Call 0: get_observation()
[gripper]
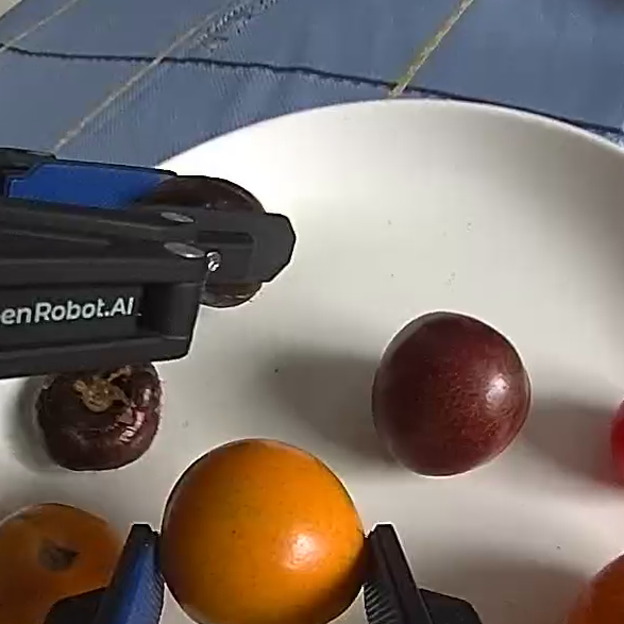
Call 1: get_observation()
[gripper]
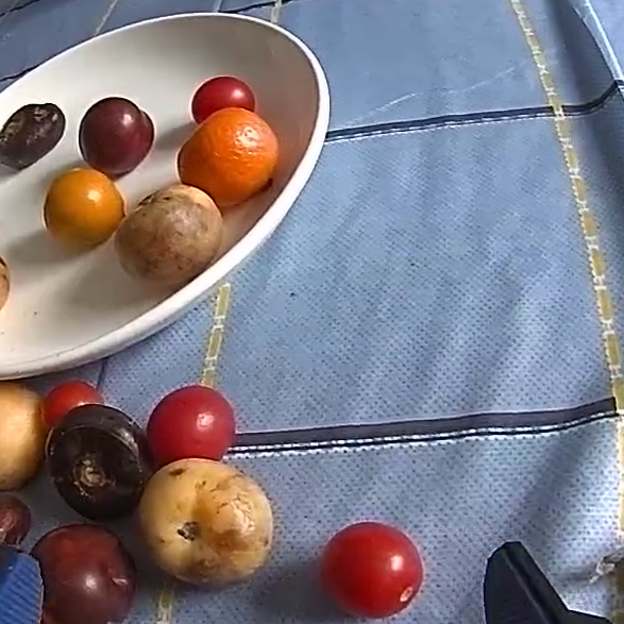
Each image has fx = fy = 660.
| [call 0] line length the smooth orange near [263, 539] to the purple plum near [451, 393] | 0.06m. |
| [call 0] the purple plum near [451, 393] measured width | 0.04m. |
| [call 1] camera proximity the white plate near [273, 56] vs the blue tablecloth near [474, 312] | The blue tablecloth. |
